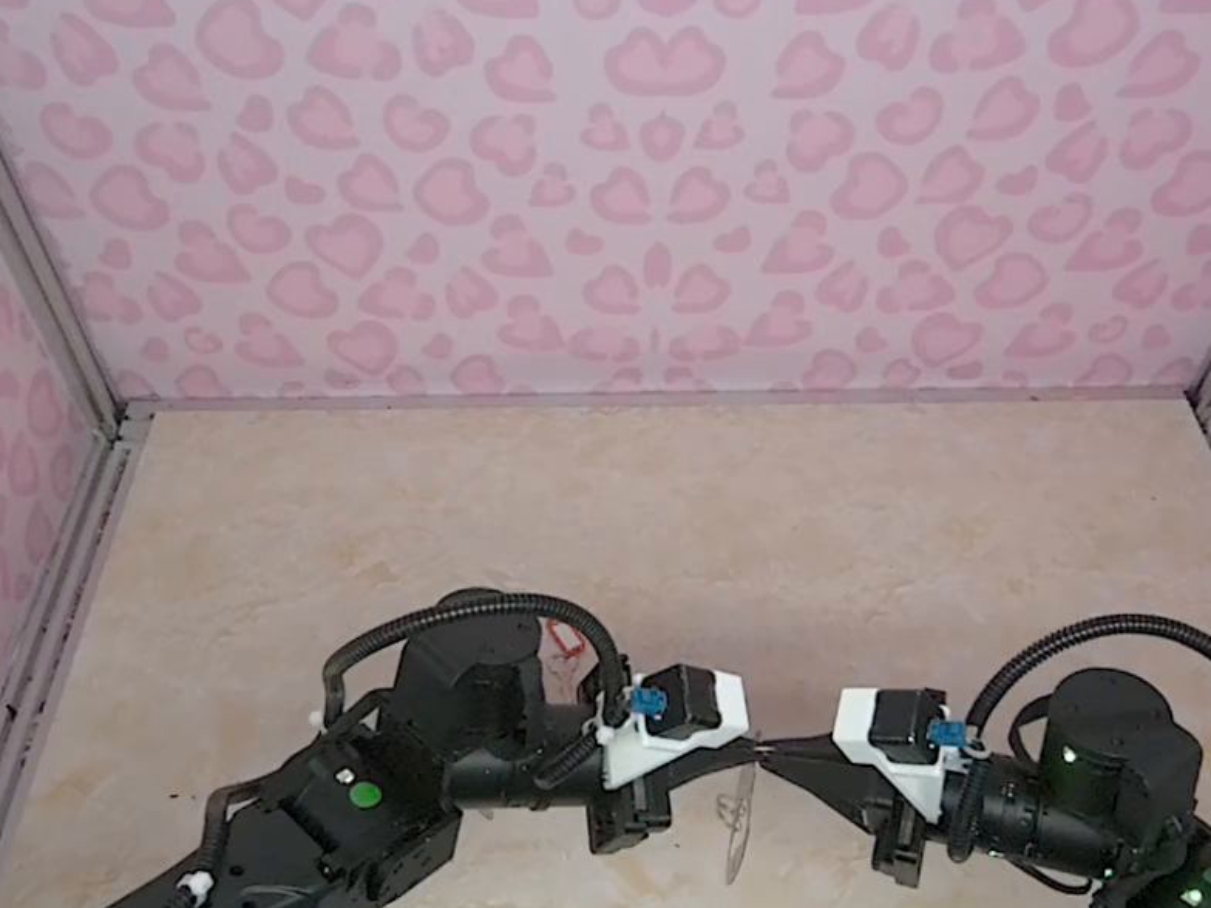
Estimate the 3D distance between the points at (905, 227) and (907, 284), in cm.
6.7
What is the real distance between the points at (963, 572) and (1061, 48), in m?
0.463
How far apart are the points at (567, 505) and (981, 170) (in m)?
0.497
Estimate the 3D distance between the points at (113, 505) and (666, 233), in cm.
61.8
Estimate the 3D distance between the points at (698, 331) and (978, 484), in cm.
32.2
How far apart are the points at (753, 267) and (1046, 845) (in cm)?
66.6
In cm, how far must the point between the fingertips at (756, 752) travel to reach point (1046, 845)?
16.5
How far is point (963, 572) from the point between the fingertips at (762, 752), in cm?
46.4
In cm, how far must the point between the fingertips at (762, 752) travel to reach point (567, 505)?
48.5
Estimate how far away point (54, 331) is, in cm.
115.9
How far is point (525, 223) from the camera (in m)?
1.098
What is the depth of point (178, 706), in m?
1.009
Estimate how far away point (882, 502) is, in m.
1.146
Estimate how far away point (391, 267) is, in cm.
113.2
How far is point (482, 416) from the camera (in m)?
1.224
